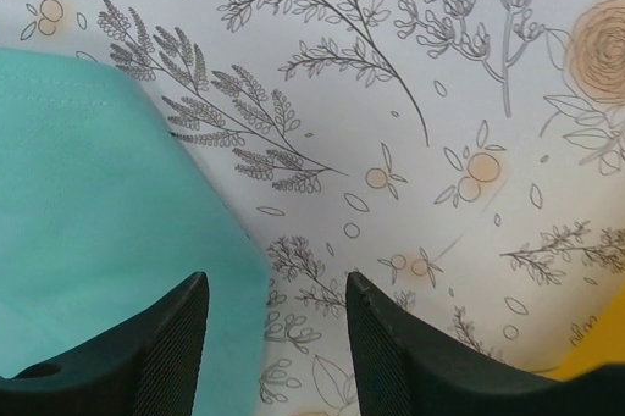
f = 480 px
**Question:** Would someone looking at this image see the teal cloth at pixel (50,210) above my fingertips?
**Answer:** yes

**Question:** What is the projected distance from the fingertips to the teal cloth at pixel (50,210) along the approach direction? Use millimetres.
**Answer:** 39

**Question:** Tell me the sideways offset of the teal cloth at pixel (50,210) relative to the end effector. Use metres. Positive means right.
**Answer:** -0.086

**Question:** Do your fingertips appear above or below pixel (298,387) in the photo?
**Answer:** above

